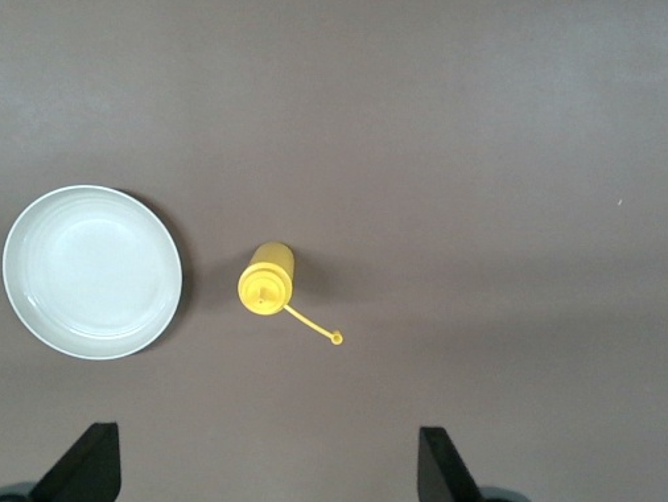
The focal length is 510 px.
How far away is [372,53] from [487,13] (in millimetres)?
129

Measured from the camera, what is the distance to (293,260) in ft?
1.862

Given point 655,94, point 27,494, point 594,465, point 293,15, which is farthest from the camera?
point 594,465

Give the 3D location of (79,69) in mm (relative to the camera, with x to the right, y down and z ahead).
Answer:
(-276, -197, 537)

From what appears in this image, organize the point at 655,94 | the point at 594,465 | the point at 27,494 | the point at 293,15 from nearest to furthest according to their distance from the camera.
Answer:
the point at 27,494, the point at 293,15, the point at 655,94, the point at 594,465

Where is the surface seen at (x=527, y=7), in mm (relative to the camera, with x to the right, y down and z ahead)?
(206, -261, 554)

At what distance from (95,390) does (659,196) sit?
0.699 metres

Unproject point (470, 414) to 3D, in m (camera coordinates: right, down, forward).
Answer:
(0.166, 0.200, 0.632)

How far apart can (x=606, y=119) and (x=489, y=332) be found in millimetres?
272

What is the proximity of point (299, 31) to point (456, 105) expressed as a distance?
188 mm

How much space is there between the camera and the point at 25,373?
1.944 ft

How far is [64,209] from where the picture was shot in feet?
1.812

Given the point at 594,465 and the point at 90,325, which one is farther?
the point at 594,465

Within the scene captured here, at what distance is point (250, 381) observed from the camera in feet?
1.998

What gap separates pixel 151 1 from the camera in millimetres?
530

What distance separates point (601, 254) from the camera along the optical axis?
60.7cm

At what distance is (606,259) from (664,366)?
15.7cm

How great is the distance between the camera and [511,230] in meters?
0.595

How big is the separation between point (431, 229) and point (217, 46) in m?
0.309

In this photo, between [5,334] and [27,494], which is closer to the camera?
[27,494]

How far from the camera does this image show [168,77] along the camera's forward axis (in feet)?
1.784

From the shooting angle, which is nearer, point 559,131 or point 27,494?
point 27,494

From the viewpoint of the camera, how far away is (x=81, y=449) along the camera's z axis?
12.7 cm
